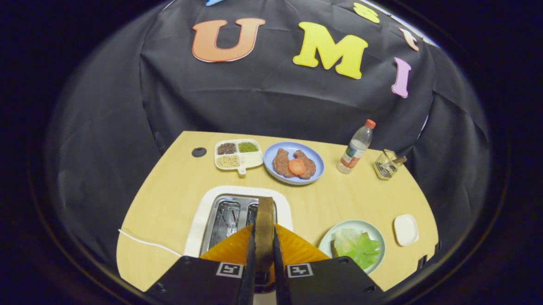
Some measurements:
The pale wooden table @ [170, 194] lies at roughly 31.8 cm from the camera.
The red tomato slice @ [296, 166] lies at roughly 46.8 cm from the camera.
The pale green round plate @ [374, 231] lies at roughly 26.9 cm from the camera.
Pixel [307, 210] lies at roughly 35.5 cm from the camera.
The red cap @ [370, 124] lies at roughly 38.5 cm from the camera.
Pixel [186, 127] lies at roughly 67.0 cm from the camera.
